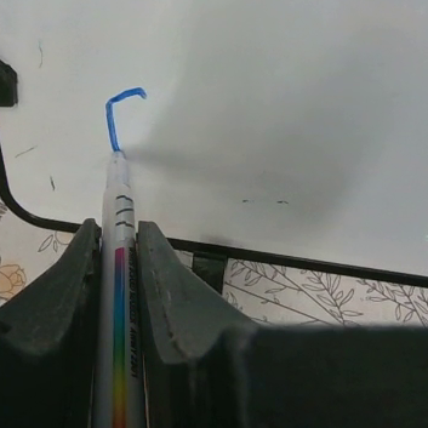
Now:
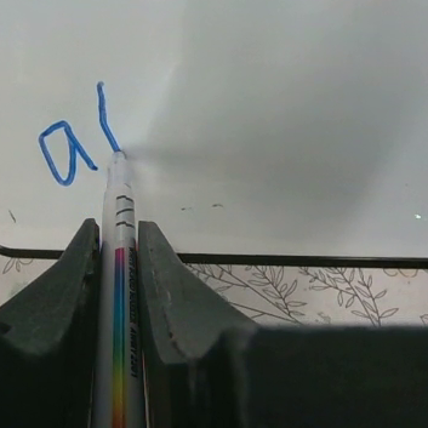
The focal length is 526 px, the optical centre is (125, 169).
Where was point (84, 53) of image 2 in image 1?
[189, 22]
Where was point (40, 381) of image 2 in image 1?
on the gripper
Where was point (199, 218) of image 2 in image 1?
[272, 214]
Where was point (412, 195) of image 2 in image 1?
out of view
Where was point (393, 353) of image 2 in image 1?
on the gripper
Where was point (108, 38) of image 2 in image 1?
[221, 7]
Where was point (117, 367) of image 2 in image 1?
on the gripper
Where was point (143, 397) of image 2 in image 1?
on the gripper
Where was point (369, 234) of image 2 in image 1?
out of view
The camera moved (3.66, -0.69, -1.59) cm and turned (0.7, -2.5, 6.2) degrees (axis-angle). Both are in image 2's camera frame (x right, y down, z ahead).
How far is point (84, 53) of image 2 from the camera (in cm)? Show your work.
Match in image 1: (189, 22)
Lens distortion: small
Without the rotation = (189, 22) rotated by (-0.7, 2.5, -6.2) degrees = (196, 21)
Disparity in x = 196 - 84 = 112 px
Pixels from centre = 196 - 125 = 71 px
Depth = (focal length × move right - pixels from centre × move ahead) / disparity = (526 × 3.66 - 71 × (-1.59)) / 112 = (1925.16 - (-112.89)) / 112 = 2038.05 / 112 = 18.2 cm
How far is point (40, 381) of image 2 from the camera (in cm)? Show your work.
Match in image 1: it moves with the camera, so can't triangulate
Depth by eye ≈ 4.6 cm
